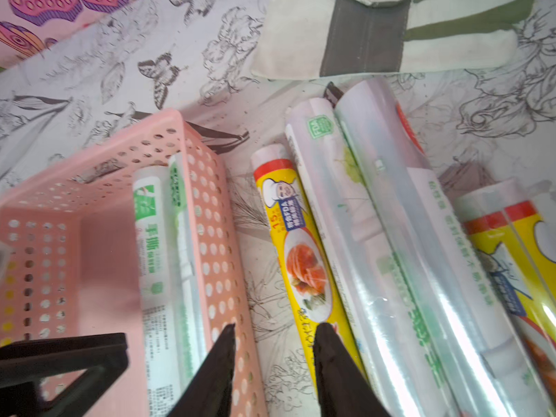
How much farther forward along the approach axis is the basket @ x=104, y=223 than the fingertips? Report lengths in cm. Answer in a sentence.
Measured along the approach axis, the fingertips are short of the basket @ x=104, y=223 by 20.7 cm.
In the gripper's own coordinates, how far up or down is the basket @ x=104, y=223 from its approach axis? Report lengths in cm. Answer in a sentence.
The TCP, moving up or down in the gripper frame to center on the basket @ x=104, y=223, needs to go 7.4 cm down.
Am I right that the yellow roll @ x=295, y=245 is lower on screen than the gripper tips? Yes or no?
No.
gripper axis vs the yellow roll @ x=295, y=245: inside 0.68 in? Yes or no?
No.
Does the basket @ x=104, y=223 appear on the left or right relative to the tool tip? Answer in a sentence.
Measured against the claw, the basket @ x=104, y=223 lies left.
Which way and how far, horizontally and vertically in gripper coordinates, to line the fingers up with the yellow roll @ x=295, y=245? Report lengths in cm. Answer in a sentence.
The alignment correction needed for the yellow roll @ x=295, y=245 in the gripper frame is 1.4 cm right and 2.6 cm down.
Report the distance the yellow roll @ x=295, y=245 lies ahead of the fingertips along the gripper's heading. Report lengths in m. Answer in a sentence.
Along where the gripper points, the separation between its tips and the yellow roll @ x=295, y=245 is 0.096 m.
